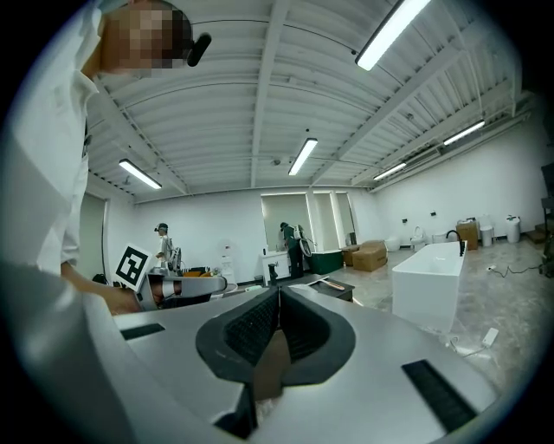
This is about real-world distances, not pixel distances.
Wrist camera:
What's the as-the-crow-flies distance from the spot at pixel (180,175) to the spot at pixel (277,159)? Answer: Approximately 2.38 m.
Estimate how far the spot at pixel (247,182) lies from the spot at pixel (305,132) in the physical scene. Answer: 2.14 m
How much distance separates the camera from the spot at pixel (178,155)? Answer: Its depth is about 1.97 m.
The spot at pixel (247,182): less than 8 m from camera? (yes/no) Answer: Yes.
